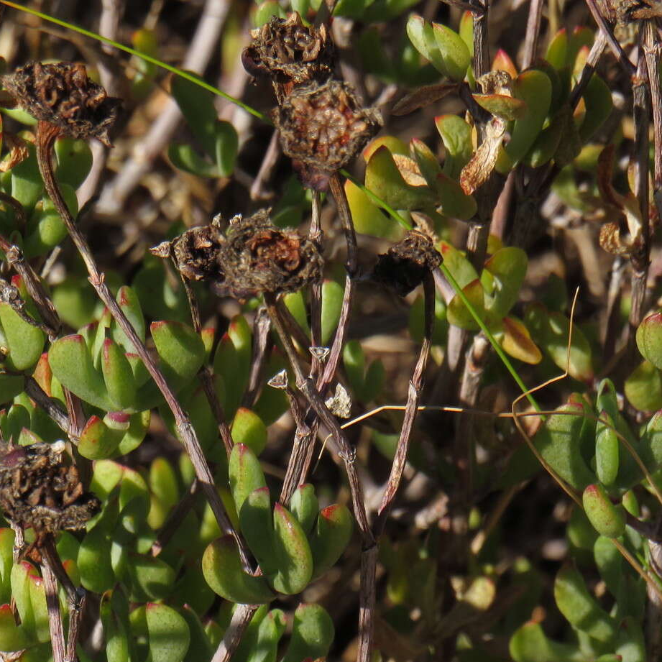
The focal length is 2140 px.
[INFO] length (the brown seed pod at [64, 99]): 1.0cm
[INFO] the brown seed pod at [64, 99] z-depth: 18.3cm
